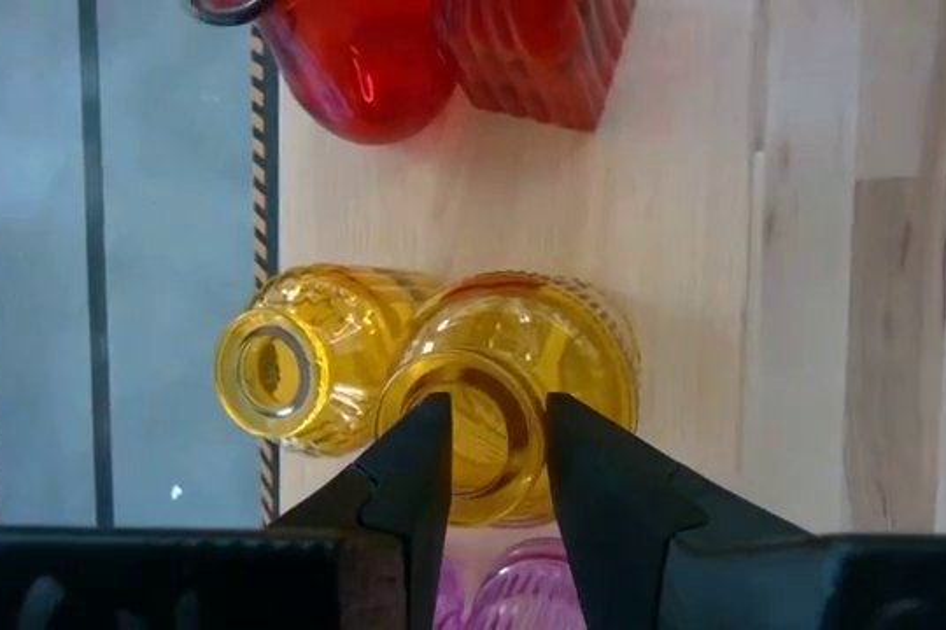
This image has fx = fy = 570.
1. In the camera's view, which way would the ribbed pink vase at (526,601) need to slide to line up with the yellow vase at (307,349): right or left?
left
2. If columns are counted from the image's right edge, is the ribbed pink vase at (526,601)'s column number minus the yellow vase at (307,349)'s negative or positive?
negative
